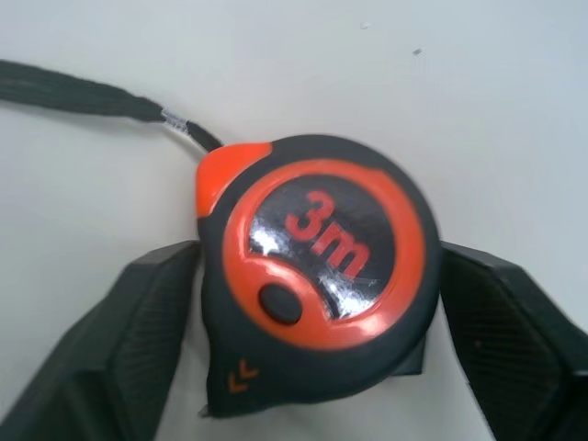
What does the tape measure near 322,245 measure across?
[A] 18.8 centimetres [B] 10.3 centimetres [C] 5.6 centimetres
C
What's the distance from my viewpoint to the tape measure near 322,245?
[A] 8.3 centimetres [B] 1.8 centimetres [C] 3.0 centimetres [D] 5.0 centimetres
A
